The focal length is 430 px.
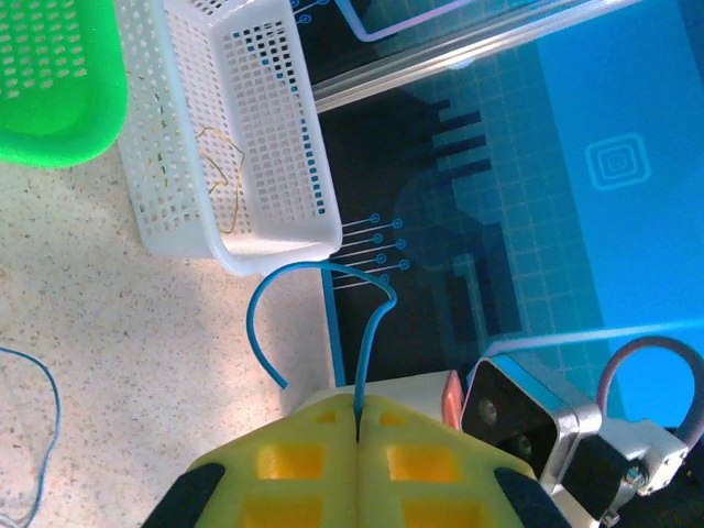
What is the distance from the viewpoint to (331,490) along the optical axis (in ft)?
0.191

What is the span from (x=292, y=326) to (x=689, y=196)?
580 mm

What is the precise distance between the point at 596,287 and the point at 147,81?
61.7 cm

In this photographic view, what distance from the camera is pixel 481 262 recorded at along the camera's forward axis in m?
0.687

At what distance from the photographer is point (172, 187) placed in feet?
1.082

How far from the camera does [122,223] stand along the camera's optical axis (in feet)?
1.188

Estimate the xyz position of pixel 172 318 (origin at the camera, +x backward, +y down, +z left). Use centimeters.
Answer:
(-39.3, 5.1, 16.5)

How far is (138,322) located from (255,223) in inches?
8.55

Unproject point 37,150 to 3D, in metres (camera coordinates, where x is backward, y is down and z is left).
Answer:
(-0.206, -0.055, 0.153)

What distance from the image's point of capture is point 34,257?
0.289 metres

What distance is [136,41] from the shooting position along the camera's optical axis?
0.313 metres

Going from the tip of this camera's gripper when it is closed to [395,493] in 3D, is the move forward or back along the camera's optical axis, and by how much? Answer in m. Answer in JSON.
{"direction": "back", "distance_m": 0.036}

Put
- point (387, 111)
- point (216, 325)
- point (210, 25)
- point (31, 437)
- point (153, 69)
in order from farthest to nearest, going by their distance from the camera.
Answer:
1. point (387, 111)
2. point (210, 25)
3. point (216, 325)
4. point (153, 69)
5. point (31, 437)

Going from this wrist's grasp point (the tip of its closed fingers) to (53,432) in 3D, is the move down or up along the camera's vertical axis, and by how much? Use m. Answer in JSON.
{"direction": "down", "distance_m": 0.077}

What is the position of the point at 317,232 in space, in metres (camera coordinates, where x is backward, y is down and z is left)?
(-0.530, -0.038, 0.043)

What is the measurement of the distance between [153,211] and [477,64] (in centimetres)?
60.8

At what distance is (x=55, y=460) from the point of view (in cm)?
27.5

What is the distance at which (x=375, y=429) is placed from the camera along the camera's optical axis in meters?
0.074

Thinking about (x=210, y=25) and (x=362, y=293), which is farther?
(x=362, y=293)

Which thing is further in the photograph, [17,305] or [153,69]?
[153,69]

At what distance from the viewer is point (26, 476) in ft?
0.851

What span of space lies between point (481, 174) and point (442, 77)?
0.192 m

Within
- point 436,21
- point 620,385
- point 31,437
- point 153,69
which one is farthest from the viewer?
point 436,21

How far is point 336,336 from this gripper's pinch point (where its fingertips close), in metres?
0.653

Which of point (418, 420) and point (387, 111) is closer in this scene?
point (418, 420)

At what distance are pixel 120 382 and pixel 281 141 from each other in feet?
1.094

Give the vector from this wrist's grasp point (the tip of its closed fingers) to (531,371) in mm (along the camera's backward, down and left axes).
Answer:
(-67, 6, -66)
